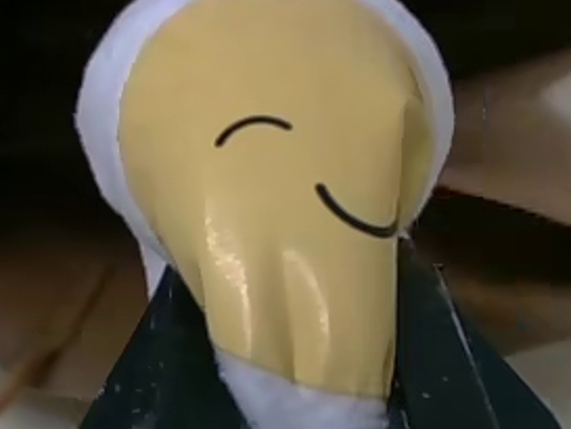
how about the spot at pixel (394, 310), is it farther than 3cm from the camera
Yes.
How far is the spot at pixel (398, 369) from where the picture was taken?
~6.7cm.
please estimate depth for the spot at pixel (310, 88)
~7.5cm.
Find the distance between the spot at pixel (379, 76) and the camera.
~7.8cm.
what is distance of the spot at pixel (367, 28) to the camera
~8.2cm.
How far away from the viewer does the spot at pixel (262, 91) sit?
~7.4cm.
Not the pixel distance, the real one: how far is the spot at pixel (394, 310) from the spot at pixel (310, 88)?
~2.1cm.
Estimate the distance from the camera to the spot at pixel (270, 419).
~6.4cm.
